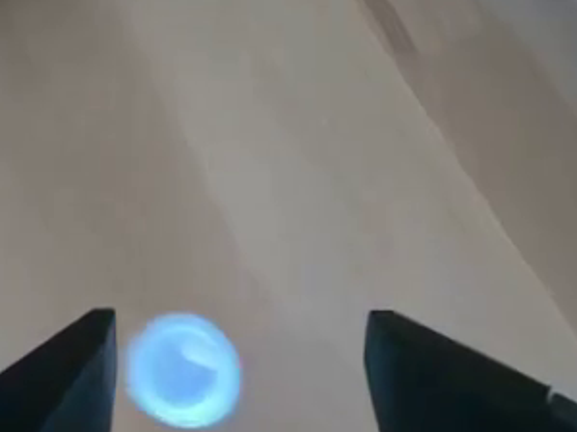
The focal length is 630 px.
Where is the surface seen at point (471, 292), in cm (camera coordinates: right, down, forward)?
(6.7, 2.9, 24.8)

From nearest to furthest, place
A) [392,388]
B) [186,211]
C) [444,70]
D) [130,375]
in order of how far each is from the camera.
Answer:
[392,388] → [130,375] → [186,211] → [444,70]

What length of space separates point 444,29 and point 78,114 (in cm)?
16.5

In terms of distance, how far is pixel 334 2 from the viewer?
0.289 meters

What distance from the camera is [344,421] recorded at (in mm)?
228

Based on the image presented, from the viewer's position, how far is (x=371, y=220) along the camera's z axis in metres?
0.255

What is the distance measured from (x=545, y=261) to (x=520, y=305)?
0.021 meters

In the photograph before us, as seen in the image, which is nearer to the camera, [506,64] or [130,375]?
[130,375]

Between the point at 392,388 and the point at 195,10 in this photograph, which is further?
the point at 195,10

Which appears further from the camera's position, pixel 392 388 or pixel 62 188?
pixel 62 188

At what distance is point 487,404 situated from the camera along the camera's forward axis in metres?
0.075

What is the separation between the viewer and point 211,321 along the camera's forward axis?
23.7cm

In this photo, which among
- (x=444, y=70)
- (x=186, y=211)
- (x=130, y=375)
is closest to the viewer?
(x=130, y=375)

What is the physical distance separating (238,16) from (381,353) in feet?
0.718

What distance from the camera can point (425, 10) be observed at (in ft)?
0.951

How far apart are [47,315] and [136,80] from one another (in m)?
0.111

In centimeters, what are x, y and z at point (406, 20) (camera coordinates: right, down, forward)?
(5.0, -8.6, 28.8)

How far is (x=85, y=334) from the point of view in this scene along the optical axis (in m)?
0.089

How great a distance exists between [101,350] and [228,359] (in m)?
0.149

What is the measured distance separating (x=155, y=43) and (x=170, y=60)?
0.012 meters

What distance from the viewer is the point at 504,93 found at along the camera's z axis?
0.277m

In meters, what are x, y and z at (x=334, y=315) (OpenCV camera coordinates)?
(0.016, 0.038, 0.241)

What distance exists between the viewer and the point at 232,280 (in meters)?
0.243
